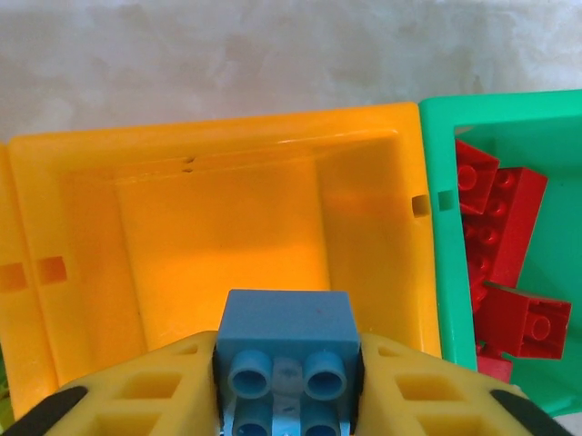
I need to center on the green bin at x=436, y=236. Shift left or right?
Right
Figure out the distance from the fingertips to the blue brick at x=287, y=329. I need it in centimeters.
About 1.9 cm
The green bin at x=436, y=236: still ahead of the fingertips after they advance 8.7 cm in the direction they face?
No
